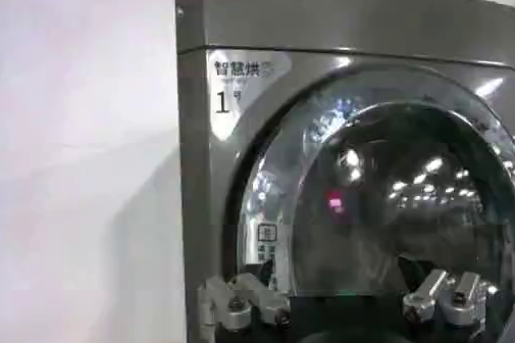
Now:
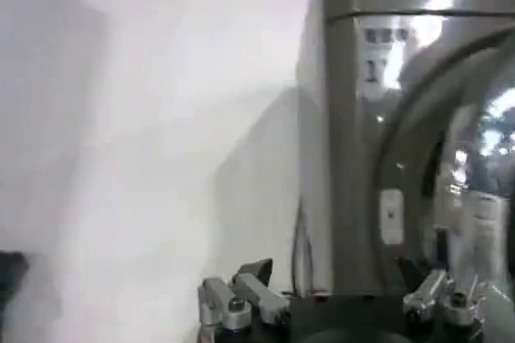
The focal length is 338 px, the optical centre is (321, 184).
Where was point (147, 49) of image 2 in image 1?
[30, 93]
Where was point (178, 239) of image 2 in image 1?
[62, 302]
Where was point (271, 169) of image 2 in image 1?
[176, 216]
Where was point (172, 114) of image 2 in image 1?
[60, 162]
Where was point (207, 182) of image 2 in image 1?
[100, 234]
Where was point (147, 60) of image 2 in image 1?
[30, 105]
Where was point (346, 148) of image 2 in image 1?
[197, 183]
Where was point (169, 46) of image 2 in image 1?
[58, 90]
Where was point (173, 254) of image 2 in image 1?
[54, 322]
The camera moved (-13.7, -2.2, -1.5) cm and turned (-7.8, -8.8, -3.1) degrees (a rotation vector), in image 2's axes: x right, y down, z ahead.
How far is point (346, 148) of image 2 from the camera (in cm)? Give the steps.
Same point in image 1: (197, 183)
Lens distortion: small
Corrected for the turn = (197, 183) rotated by (7.8, 8.8, 3.1) degrees = (254, 132)
Shift in x = 254 - 346 = -92 px
Pixels from centre = 254 - 321 = -67 px
Depth = (focal length * move right - pixels from centre * move ahead) / shift = (338 * (-13.7) - (-67) * (-1.5)) / (-92) = (-4630.6 - 100.5) / (-92) = -4731.1 / (-92) = 51.4 cm
